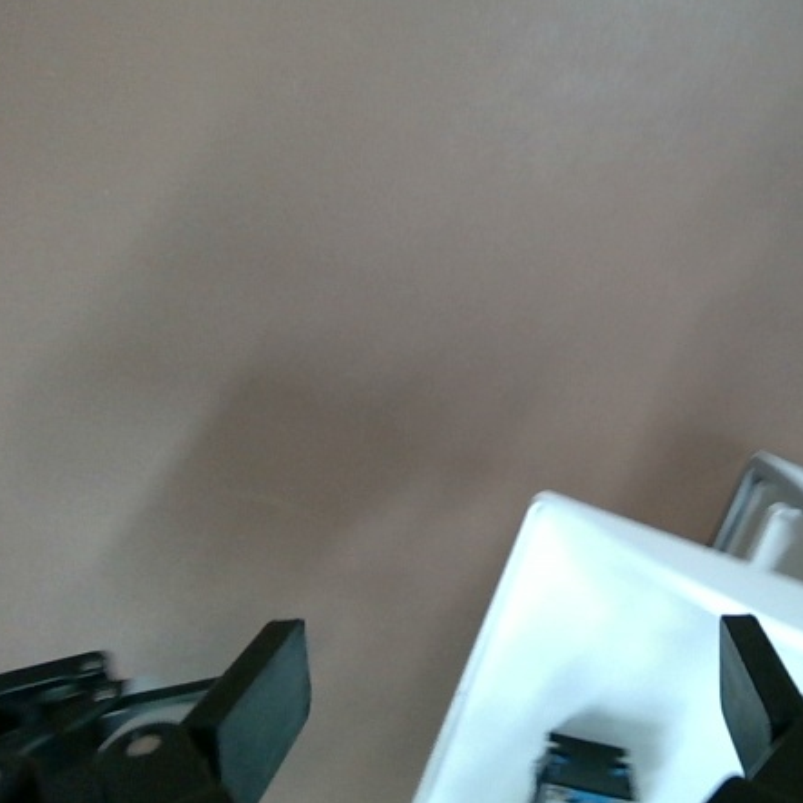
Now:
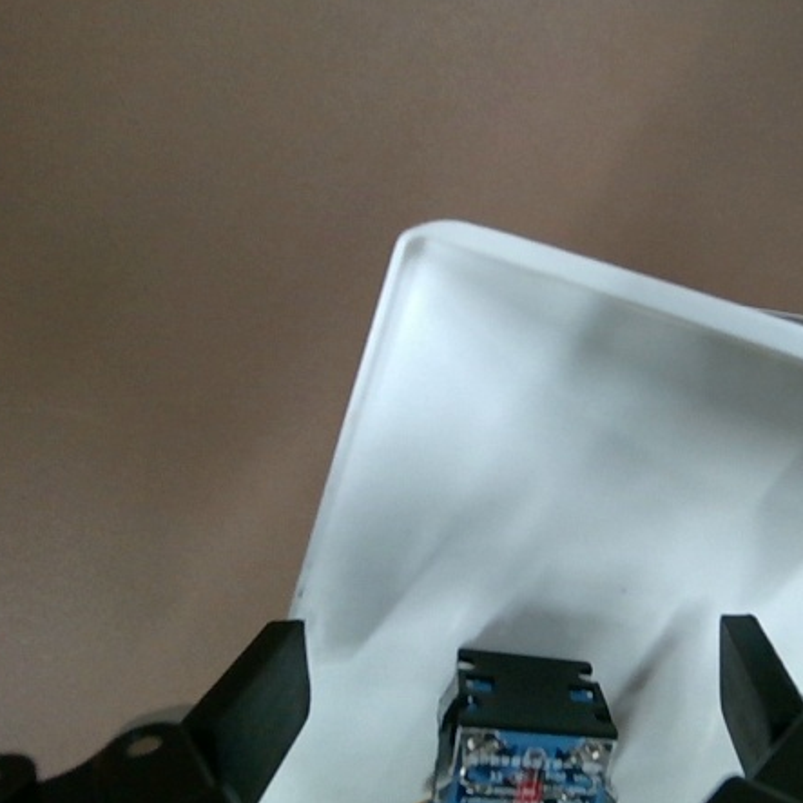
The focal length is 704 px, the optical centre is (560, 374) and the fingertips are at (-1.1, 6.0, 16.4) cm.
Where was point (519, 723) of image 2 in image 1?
[581, 785]
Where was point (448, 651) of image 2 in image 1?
[540, 735]
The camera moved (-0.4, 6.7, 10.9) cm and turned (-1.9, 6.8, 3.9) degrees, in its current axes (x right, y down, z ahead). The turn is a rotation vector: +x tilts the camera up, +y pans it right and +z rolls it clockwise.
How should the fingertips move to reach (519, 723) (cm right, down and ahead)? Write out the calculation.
Match in image 1: (581, 785)
Lens distortion: small, but the shift is too small to rely on once the turn is undone
Depth ≈ 14.1 cm
Right of the camera = (x − centre x) × depth ÷ focal length = (519 − 560) × 14.1 ÷ 704 = -0.8 cm
Down from the camera = (y − centre y) × depth ÷ focal length = (723 − 374) × 14.1 ÷ 704 = 7.0 cm
Offset = (right, down, depth) − fingertips = (-0.8, 7.0, 14.1) − (-1.1, 6.0, 16.4) = (0.3, 1.0, -2.3) cm
Would closing now pinch that exact spot? yes
